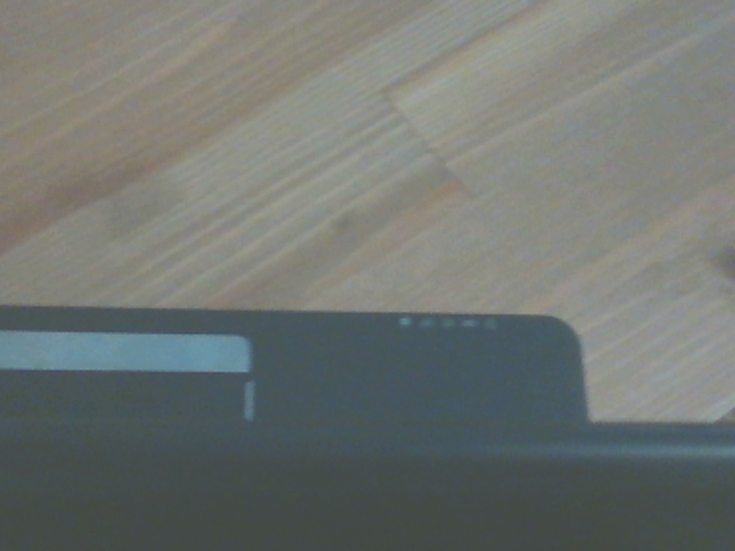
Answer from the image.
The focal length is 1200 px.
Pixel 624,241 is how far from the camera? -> 0.356 metres.
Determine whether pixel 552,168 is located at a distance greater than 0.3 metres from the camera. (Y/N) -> Y.
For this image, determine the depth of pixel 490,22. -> 0.385 metres.
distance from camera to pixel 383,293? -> 0.338 metres.
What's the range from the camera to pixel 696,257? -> 0.357 metres.
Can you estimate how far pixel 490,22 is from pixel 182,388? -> 0.157 metres.
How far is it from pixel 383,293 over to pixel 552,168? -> 0.068 metres.
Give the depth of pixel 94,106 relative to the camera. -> 0.353 metres.
